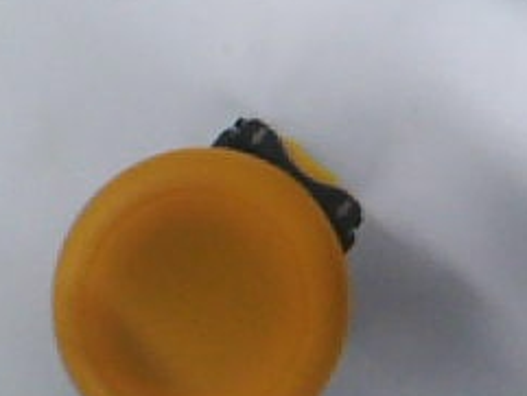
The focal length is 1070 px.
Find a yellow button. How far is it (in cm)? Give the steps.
Location: (202, 300)
Opposite edges: (94, 195), (325, 386)
Apparent span = sqrt((325 - 94)^2 + (386 - 195)^2) = 300 px
Physical span ≈ 3.8 cm
Distance = focal length * physical span / apparent span = 1070 * 3.8 / 300 = 13.6 cm
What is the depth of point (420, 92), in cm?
21.1
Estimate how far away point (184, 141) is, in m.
0.213
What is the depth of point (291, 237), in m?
0.136
